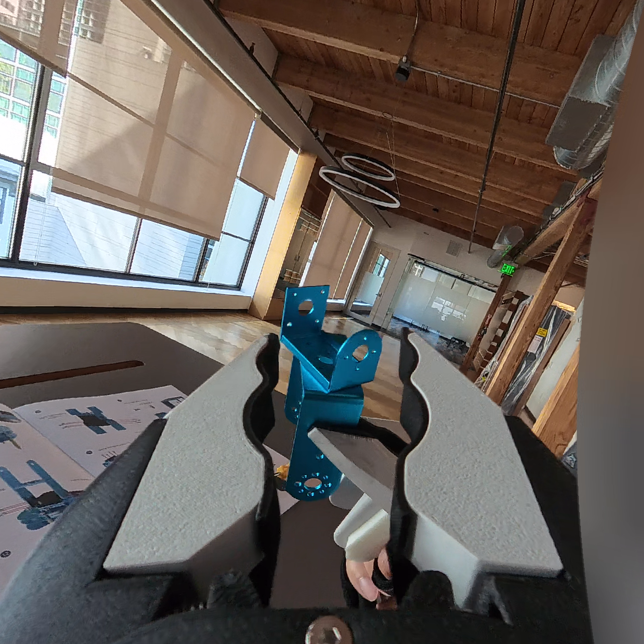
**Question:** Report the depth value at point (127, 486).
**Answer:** I'd say 7.4 cm.

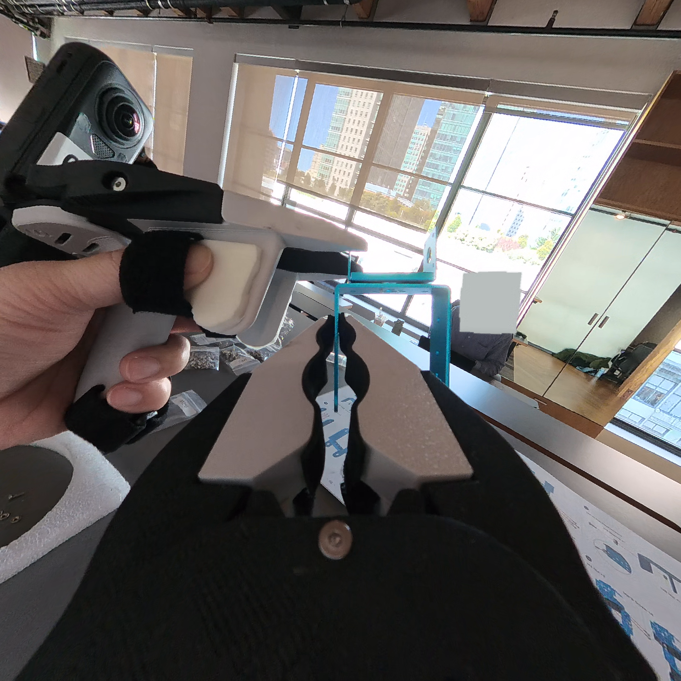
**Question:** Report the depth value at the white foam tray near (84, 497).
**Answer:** I'd say 18.7 cm.

